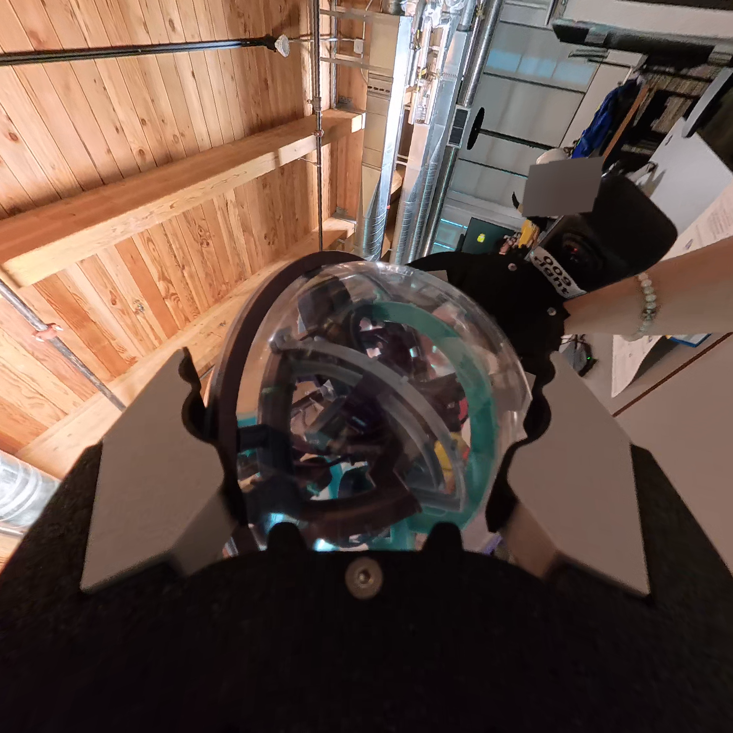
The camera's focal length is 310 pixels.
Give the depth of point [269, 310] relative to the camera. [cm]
11.8 centimetres.
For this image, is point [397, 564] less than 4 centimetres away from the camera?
No.
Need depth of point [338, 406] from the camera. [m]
0.114 metres.
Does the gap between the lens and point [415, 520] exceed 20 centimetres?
No.
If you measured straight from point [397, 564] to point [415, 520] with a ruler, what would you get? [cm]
6.6 centimetres.
